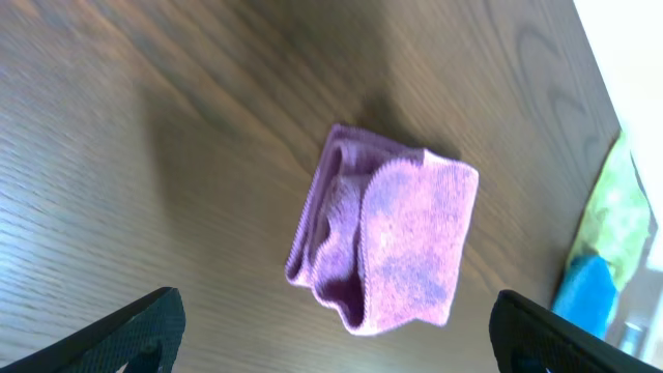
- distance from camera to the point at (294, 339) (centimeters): 24.5
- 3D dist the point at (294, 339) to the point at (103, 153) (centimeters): 17.4
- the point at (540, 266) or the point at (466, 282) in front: point at (466, 282)
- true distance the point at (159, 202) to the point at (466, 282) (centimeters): 31.4
